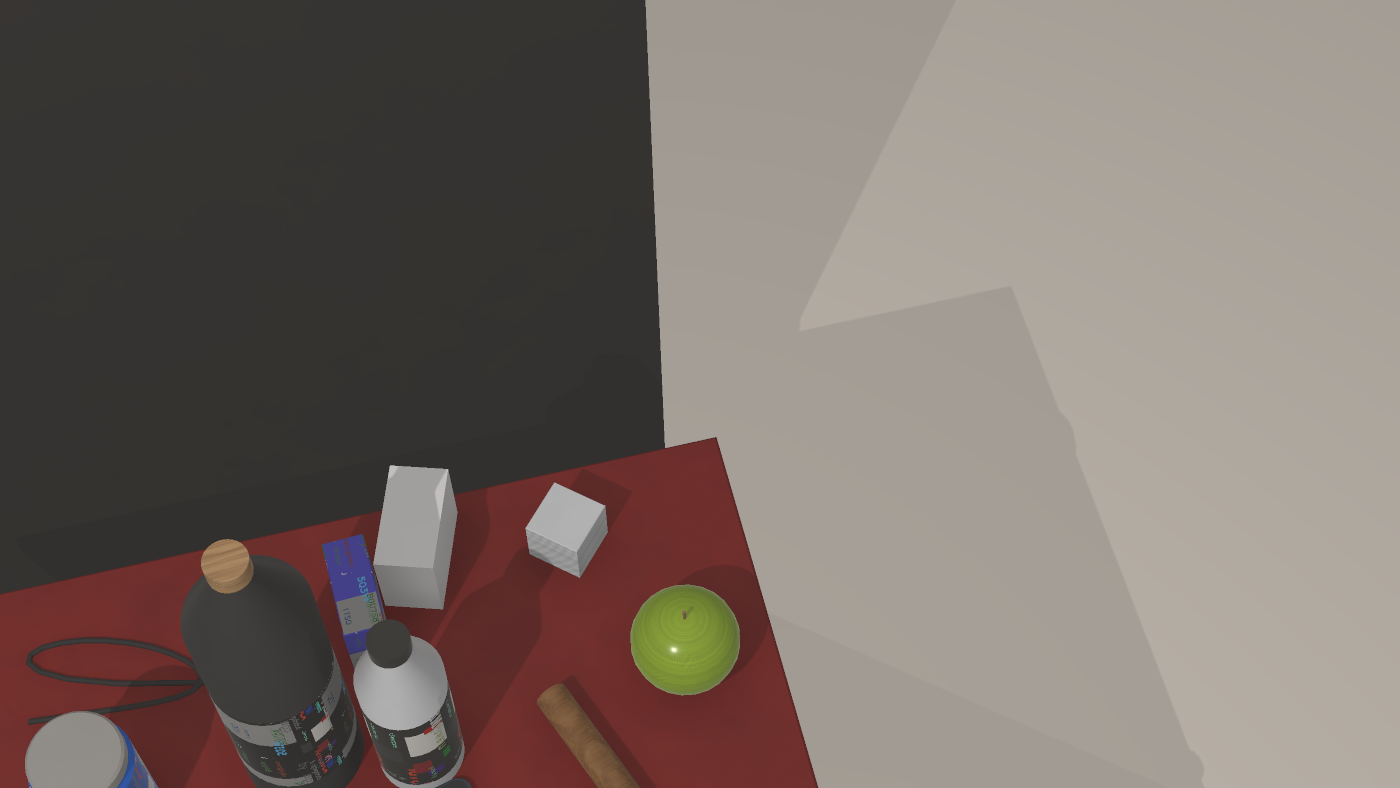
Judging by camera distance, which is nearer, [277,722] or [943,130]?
[277,722]

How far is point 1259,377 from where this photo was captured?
8.998ft

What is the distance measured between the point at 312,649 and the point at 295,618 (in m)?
0.035

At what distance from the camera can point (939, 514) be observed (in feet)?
8.689

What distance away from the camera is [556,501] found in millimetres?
1713

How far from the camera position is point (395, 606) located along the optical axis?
1.718m

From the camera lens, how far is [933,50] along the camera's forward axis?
301.3 cm

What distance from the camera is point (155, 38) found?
5.366 feet

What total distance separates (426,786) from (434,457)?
0.646m

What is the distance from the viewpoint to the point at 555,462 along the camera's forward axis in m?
2.303

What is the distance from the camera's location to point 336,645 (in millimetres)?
1702

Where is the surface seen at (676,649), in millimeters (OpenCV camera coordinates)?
(-17, 186, 1621)

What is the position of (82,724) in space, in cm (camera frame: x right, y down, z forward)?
(-42.5, 22.8, 153.8)

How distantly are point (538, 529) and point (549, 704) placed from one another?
0.137 meters

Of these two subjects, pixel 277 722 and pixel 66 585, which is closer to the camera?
pixel 277 722

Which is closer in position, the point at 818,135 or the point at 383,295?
the point at 383,295

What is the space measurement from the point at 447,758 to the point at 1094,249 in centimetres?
147.7
